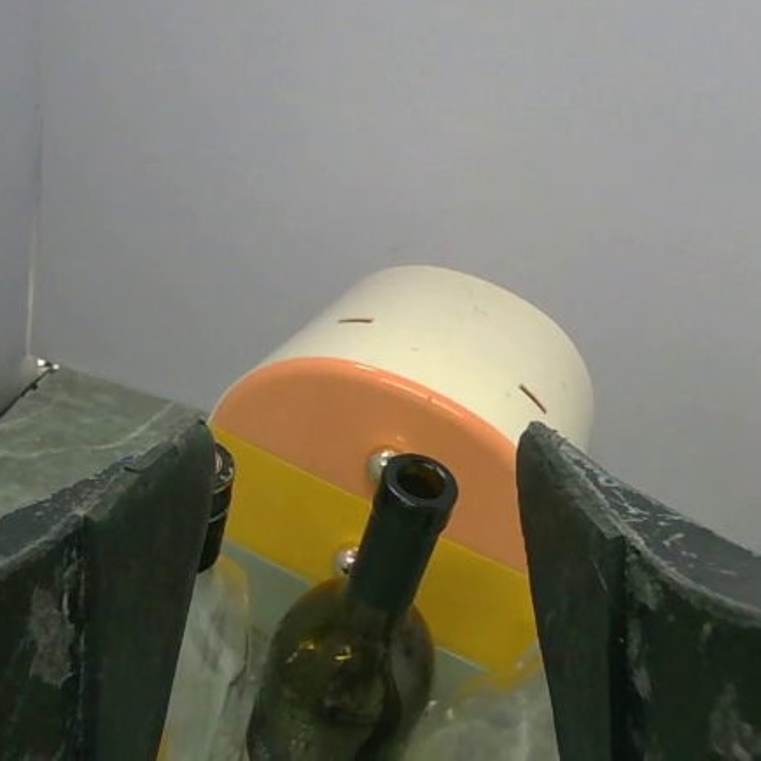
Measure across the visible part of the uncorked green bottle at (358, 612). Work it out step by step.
Actual size ≈ 5.7 cm
Edge pixels: (299, 598), (428, 630)
Apparent size = sqrt((428 - 299)^2 + (630 - 598)^2) = 133 px
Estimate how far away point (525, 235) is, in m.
0.594
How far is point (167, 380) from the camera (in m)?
0.717
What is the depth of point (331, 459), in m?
0.424
